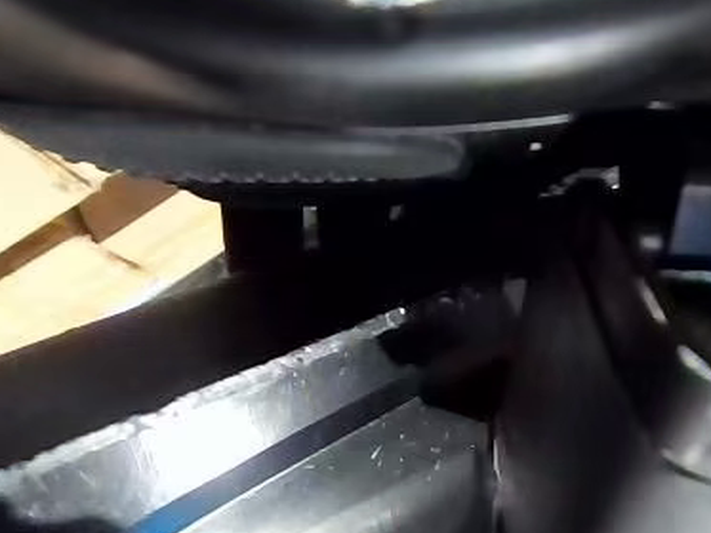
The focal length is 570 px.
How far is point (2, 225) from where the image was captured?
1.717 ft

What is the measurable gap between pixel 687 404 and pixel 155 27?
0.173 feet

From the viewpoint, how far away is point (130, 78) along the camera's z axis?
5.0 centimetres

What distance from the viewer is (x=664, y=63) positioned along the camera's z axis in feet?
0.149

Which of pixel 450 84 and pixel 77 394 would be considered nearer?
pixel 450 84

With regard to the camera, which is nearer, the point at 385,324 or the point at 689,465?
the point at 689,465

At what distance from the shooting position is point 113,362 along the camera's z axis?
0.077 metres

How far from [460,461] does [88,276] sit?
649 millimetres

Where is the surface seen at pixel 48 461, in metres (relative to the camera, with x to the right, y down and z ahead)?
(-0.037, 0.024, 0.069)

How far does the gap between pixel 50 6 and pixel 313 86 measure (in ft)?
0.066

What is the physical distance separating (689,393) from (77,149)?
62 mm

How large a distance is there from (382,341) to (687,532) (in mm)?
44

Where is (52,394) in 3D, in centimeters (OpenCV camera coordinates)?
(-3.8, 1.7, 7.4)

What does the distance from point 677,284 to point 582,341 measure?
0.034 feet

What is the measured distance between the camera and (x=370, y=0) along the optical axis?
0.147 feet

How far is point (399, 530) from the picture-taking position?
107 mm

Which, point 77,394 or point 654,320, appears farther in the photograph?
point 77,394

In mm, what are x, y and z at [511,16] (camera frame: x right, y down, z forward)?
(12, -19, 44)

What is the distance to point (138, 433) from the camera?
72mm

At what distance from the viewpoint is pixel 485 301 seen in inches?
3.26

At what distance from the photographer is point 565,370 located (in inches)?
2.35
